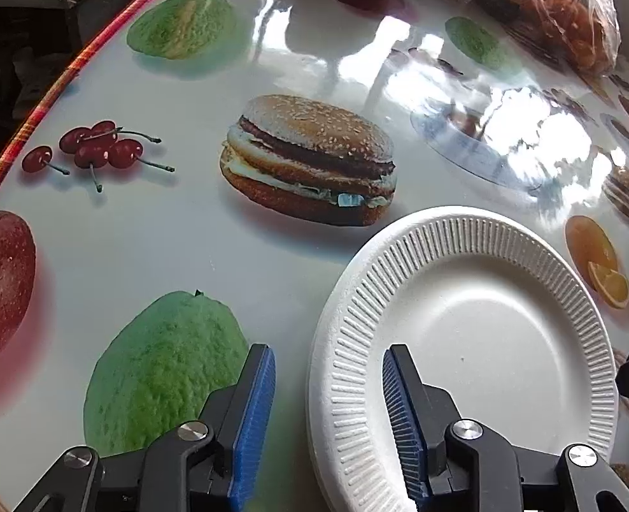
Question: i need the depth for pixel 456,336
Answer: ~16.4 cm

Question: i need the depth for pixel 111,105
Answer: ~18.7 cm

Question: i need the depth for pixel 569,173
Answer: ~26.5 cm

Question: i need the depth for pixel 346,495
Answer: ~11.2 cm

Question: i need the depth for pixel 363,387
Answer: ~13.5 cm

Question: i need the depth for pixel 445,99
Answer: ~25.7 cm

